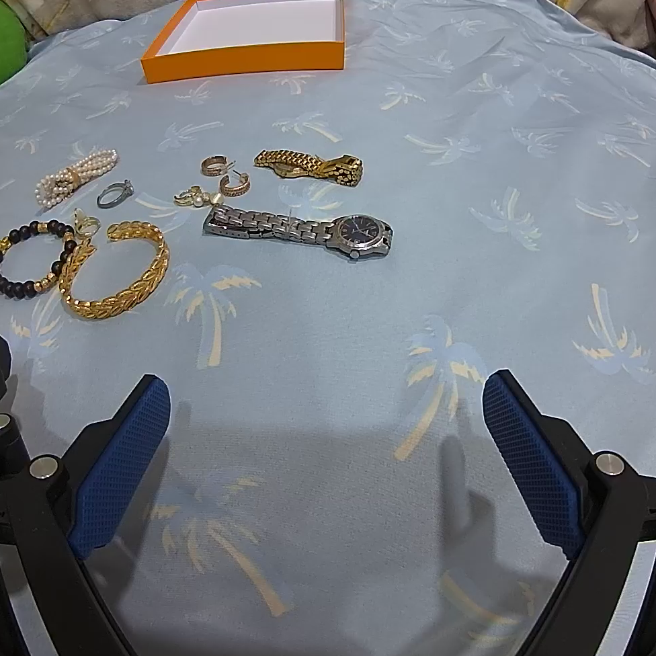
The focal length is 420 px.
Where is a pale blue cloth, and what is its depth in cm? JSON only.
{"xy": [342, 529], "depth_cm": 10.9}
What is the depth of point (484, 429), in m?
0.131
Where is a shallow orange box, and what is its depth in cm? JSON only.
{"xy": [275, 25], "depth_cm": 44.4}
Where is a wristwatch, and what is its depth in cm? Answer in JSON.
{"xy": [353, 235], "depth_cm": 19.3}
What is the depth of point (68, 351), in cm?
15.4
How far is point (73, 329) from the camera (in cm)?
16.2
